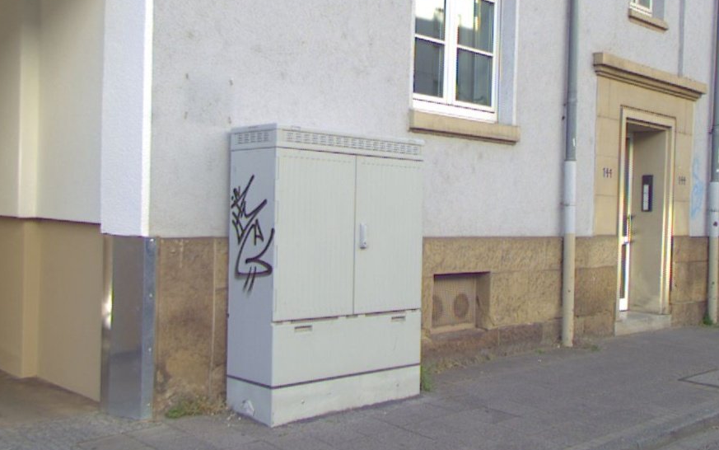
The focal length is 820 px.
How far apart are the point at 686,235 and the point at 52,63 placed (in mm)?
7785

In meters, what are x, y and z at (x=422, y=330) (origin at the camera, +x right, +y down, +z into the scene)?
(0.54, 0.86, 6.92)

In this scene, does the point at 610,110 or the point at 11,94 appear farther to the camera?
the point at 610,110

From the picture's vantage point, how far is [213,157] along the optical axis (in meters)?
5.43

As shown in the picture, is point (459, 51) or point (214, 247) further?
point (459, 51)

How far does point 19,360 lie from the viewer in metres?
6.32

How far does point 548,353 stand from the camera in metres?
7.74

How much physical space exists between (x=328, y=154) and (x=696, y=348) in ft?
16.5

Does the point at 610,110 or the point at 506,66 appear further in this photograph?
the point at 610,110

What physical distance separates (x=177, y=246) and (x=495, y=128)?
3420 millimetres

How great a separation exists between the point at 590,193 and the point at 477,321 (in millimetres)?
2124

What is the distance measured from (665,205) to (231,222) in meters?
6.53

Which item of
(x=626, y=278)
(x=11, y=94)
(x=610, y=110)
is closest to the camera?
(x=11, y=94)

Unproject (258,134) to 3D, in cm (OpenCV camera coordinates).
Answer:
(-66, -56, 528)

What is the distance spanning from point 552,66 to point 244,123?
3.93 meters

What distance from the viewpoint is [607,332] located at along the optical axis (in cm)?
905

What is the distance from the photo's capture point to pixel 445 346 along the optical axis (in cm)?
707

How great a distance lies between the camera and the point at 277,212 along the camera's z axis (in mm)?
5100

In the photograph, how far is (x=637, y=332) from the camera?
9264 millimetres

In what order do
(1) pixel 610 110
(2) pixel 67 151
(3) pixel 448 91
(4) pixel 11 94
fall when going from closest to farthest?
(2) pixel 67 151
(4) pixel 11 94
(3) pixel 448 91
(1) pixel 610 110

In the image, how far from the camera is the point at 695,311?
34.7ft

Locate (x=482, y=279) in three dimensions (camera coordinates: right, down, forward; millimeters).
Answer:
(1146, 489, 7662)

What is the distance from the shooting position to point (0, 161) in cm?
642
